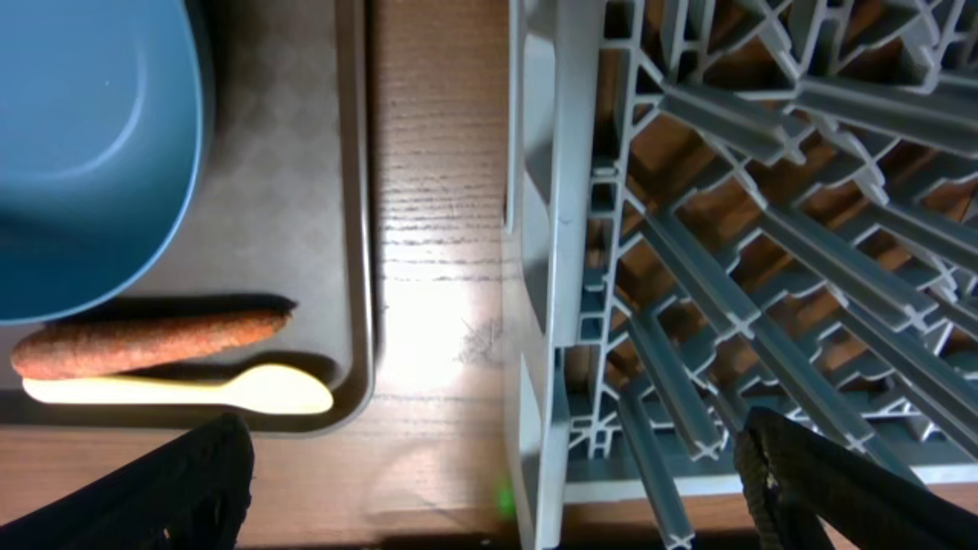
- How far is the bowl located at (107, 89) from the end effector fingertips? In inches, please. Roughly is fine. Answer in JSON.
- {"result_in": 8}
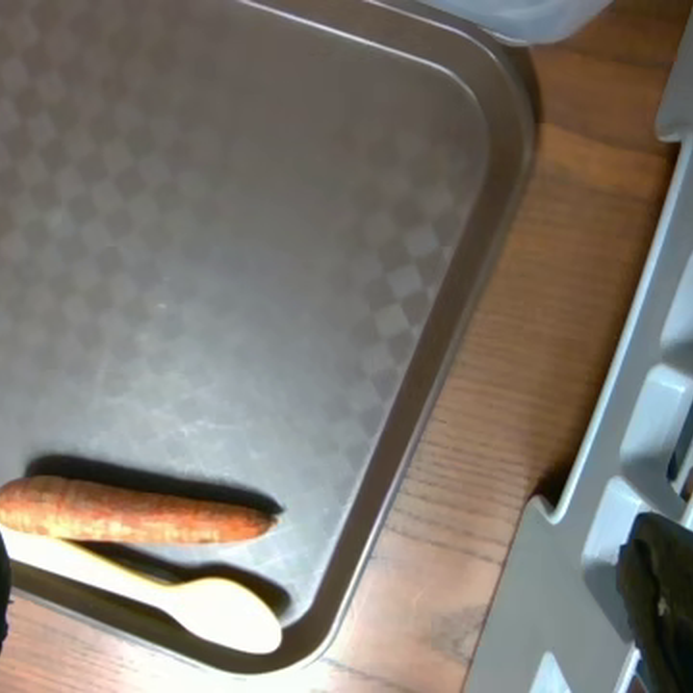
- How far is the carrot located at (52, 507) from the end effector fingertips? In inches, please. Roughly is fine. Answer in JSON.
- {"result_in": 8}
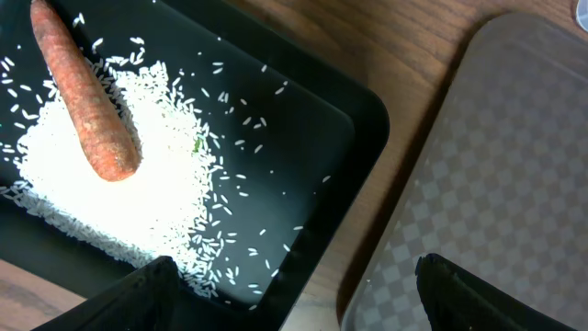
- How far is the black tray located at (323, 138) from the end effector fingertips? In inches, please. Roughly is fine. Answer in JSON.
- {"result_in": 5}
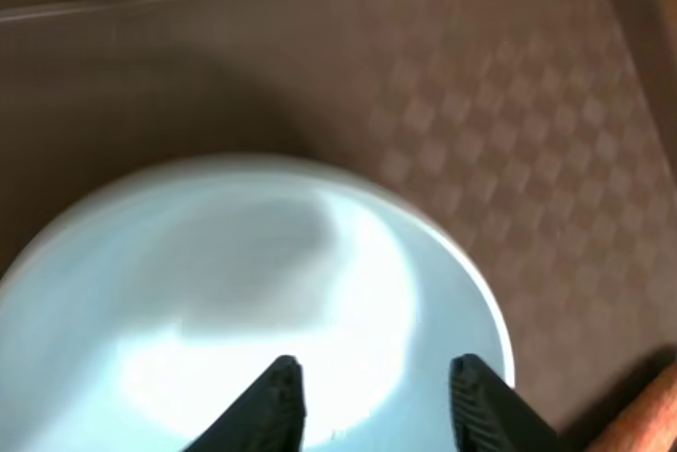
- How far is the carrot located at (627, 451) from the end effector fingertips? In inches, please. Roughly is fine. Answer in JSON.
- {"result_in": 6}
